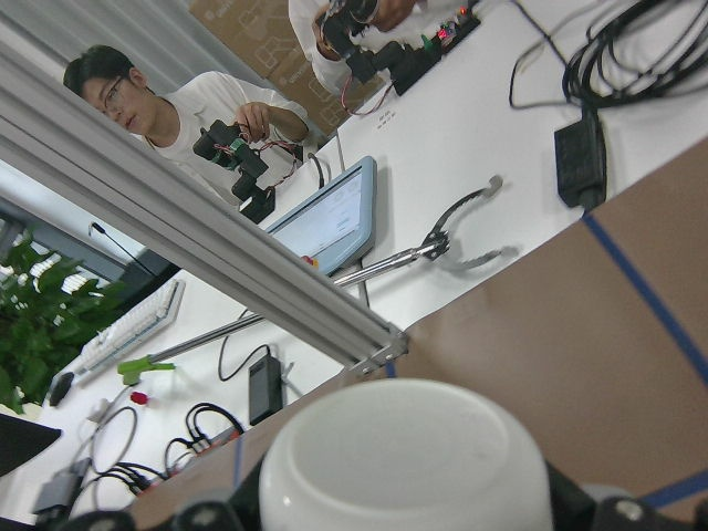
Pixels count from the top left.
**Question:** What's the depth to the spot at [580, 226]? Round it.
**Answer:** 48 centimeters

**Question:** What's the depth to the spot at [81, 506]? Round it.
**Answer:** 99 centimeters

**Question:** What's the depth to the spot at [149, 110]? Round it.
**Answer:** 134 centimeters

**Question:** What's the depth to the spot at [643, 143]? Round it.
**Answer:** 57 centimeters

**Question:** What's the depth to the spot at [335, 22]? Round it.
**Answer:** 101 centimeters

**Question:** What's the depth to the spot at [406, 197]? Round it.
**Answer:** 83 centimeters

